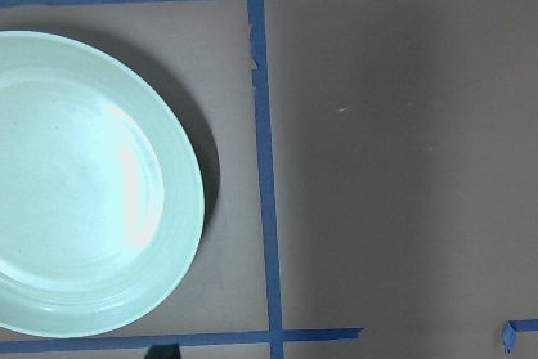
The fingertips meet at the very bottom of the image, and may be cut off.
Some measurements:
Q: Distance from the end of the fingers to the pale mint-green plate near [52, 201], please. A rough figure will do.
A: roughly 302 mm
